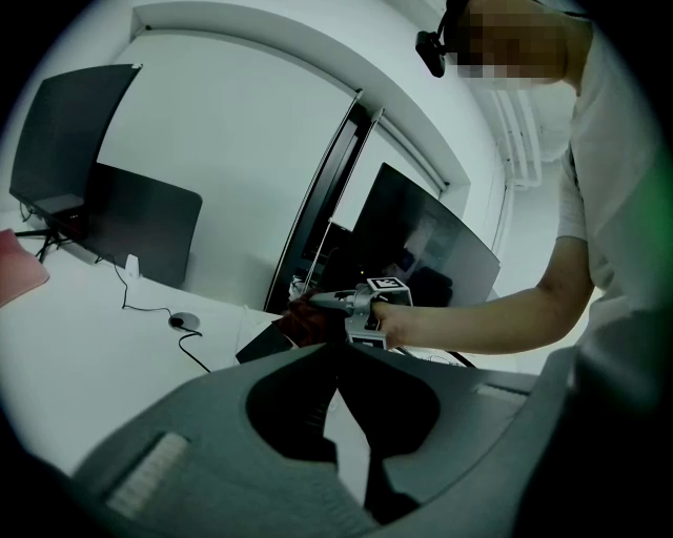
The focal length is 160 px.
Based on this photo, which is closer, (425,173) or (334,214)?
(334,214)

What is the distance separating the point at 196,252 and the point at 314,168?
1.811 ft

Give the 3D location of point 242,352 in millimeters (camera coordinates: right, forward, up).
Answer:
(-161, 233, -151)

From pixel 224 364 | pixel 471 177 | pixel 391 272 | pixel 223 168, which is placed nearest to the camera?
pixel 224 364

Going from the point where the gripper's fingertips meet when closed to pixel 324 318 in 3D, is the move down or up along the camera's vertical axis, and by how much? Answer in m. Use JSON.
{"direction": "down", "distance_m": 0.042}

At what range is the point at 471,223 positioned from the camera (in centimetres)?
92.6

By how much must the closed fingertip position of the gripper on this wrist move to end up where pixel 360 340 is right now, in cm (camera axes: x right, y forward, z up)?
(2.5, 8.9, -4.7)

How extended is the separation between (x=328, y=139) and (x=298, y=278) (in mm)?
633

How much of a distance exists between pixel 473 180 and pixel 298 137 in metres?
1.153

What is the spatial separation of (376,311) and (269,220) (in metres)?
0.505

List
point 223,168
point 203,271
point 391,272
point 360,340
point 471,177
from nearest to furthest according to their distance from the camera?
point 360,340 → point 391,272 → point 223,168 → point 203,271 → point 471,177

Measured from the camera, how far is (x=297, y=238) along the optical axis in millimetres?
682

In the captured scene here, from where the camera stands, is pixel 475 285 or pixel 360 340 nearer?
pixel 360 340

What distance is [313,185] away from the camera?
647 mm

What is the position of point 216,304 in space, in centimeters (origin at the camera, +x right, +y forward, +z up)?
(-32.2, 36.4, -10.4)

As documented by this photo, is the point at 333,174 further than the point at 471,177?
No

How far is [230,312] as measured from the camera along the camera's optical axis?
367 millimetres

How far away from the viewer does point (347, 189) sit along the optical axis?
0.693 meters

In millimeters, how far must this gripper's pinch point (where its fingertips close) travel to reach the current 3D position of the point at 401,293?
188

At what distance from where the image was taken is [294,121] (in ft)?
1.562

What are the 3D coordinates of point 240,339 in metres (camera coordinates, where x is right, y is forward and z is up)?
(-0.211, 0.303, -0.165)

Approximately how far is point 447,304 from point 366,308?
37.4 centimetres

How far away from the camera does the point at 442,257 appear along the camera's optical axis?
0.387 metres

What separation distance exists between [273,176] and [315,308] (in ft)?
1.649

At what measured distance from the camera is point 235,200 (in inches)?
18.97

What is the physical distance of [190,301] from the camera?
320 millimetres

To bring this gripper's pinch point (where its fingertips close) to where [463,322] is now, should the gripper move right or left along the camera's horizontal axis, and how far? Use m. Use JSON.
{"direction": "right", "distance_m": 0.165}
